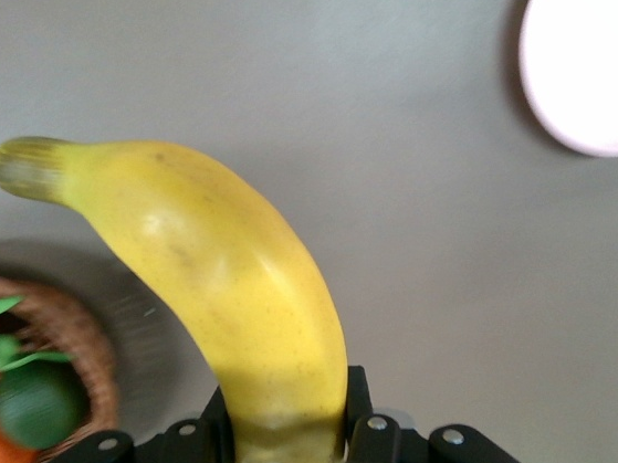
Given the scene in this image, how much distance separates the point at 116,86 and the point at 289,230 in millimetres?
313

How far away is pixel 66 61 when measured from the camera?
351 mm

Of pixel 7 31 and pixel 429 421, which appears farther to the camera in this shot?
pixel 429 421

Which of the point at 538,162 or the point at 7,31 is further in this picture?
the point at 538,162

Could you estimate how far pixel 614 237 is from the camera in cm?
41.9

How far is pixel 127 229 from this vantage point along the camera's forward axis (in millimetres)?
101

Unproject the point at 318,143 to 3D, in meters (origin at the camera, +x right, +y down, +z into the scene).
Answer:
(0.009, -0.078, 0.379)

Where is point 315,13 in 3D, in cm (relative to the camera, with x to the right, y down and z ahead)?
(0.6, -17.8, 34.8)

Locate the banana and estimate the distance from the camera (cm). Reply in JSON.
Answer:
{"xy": [227, 300], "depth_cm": 10.2}

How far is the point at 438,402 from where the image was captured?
0.468 m

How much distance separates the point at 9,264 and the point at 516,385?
529mm

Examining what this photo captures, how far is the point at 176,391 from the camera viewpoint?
445 mm

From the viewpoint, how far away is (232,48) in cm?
35.3

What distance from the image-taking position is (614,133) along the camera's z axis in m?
0.376

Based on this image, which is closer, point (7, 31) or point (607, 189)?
point (7, 31)

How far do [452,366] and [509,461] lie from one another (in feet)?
1.265

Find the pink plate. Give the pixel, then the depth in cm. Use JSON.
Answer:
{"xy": [601, 66], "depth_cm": 36.3}

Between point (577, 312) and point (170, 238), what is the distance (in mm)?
476

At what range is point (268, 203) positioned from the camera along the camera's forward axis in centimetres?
11.4
